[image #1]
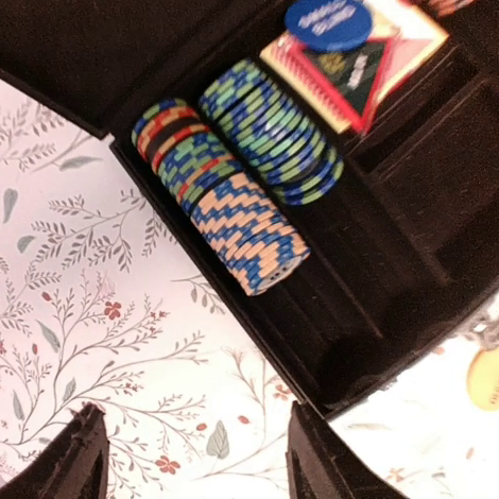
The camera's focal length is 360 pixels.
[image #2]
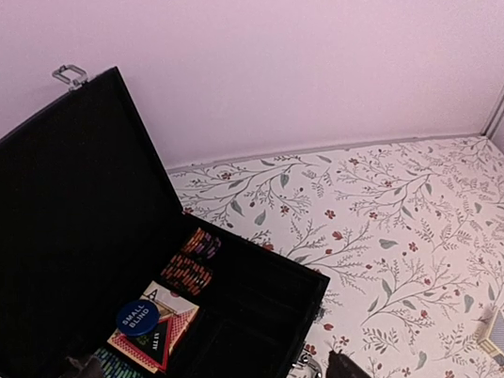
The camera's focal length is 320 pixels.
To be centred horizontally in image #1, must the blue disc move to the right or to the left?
left
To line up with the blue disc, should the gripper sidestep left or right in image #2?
left
